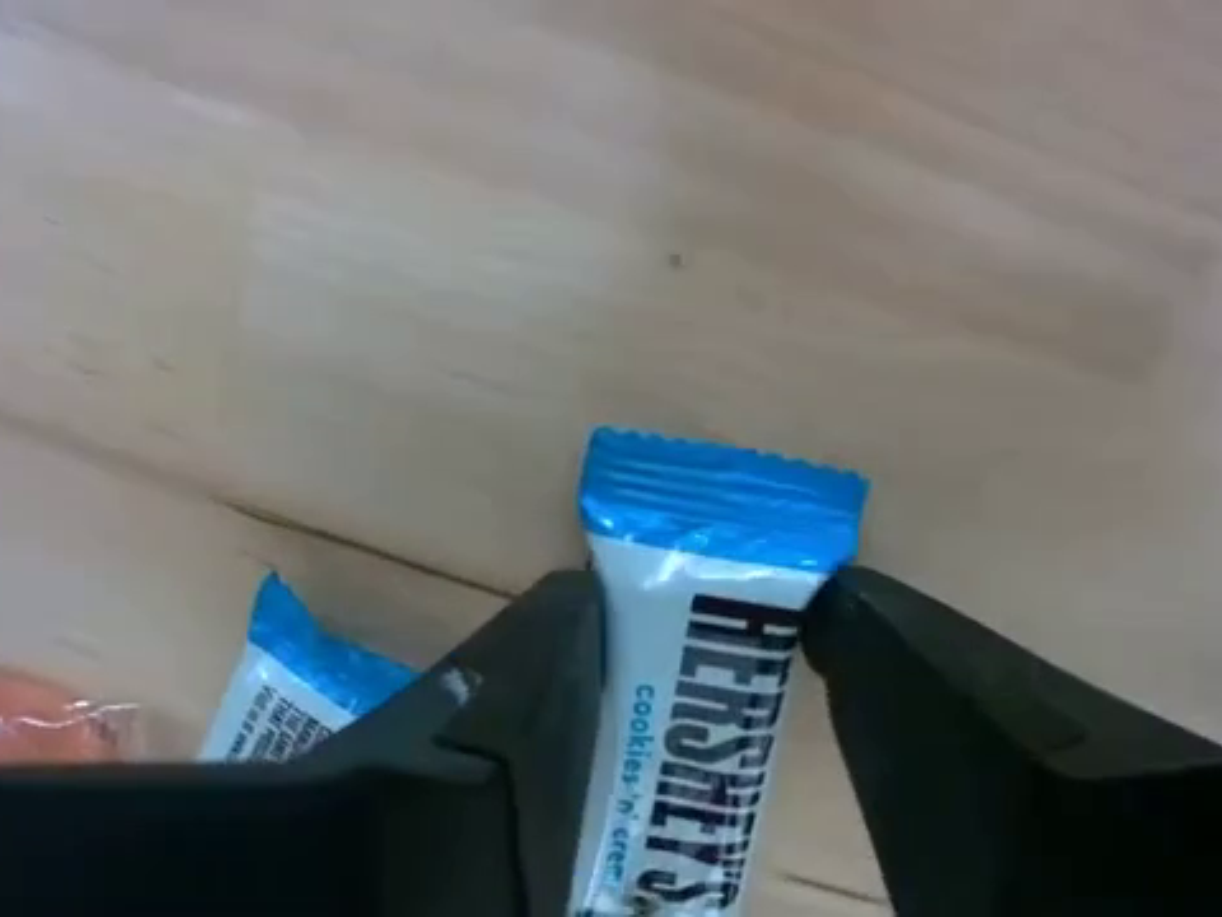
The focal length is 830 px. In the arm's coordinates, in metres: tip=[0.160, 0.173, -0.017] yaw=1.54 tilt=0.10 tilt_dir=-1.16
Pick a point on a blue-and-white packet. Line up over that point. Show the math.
Blue-and-white packet: pixel (719, 640)
Spot straight below the gripper: (729, 590)
Gap right in the image ~ -0.001 m
Gap up in the image ~ 0.000 m
Image right, in the arm's axes = (cos(yaw), sin(yaw)) = (cos(1.54), sin(1.54)) = (0.031, 1.000)
Image up, in the arm's axes = (-sin(yaw), cos(yaw)) = (-1.000, 0.031)
Move = gap right * image right + gap up * image up = -0.001 * (0.031, 1.000) + 0.000 * (-1.000, 0.031) = (0.000, -0.001) m
Goal = tip + move = (0.160, 0.173) + (0.000, -0.001) = (0.160, 0.172) m
Distance to move = sqrt(0.000**2 + (-0.001)**2) = 0.001 m
Lined up already (within 0.02 m)? 0.001 < 0.02, so yes
